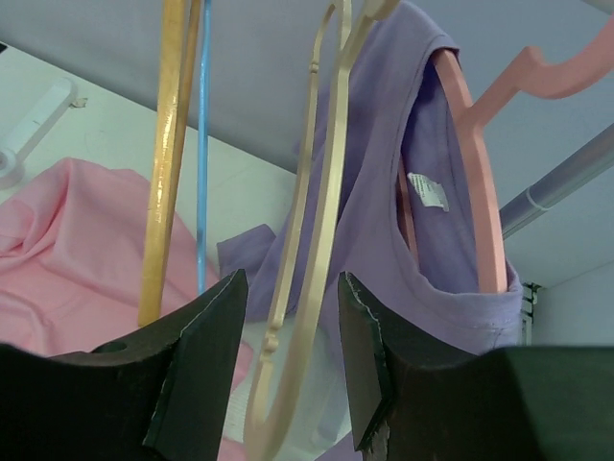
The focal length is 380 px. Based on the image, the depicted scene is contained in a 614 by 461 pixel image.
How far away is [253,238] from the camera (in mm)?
570

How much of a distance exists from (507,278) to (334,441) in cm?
36.2

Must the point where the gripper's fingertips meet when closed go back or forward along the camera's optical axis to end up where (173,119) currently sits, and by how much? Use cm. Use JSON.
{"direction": "forward", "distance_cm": 5.0}

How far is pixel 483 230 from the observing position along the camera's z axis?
214 millimetres

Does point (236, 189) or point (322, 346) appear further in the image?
point (236, 189)

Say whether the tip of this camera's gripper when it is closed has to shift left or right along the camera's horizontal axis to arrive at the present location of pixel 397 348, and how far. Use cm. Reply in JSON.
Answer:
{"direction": "right", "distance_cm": 2.4}

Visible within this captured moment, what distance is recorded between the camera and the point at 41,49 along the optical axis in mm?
630

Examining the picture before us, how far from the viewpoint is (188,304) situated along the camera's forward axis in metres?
0.105

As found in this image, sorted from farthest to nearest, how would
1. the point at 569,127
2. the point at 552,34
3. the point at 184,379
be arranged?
1. the point at 569,127
2. the point at 552,34
3. the point at 184,379

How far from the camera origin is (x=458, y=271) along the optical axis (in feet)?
0.785

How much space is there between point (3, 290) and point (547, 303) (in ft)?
2.817

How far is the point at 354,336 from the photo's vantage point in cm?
10.6

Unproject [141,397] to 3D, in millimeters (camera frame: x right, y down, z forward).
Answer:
(-25, 25, 57)

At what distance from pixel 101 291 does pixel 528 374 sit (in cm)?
55.0

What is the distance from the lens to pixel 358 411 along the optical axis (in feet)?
0.322

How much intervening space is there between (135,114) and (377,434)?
682 millimetres

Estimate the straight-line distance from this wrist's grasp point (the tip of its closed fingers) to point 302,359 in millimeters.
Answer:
32

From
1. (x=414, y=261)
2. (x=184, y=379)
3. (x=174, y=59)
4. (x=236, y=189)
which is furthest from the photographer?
(x=236, y=189)

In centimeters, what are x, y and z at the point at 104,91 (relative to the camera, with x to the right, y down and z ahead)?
(-34.9, -24.8, 63.8)

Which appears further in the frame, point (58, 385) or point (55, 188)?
point (55, 188)

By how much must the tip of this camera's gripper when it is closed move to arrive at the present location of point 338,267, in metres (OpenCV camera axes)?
(0.042, 0.020, 0.293)

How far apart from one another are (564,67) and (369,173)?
0.212 meters

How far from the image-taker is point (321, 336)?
0.546 metres

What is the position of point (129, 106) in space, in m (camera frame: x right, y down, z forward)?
(-0.304, -0.223, 0.639)

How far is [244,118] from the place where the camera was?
2.047 ft

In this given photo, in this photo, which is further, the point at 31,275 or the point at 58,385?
the point at 31,275

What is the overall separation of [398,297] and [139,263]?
0.383 metres
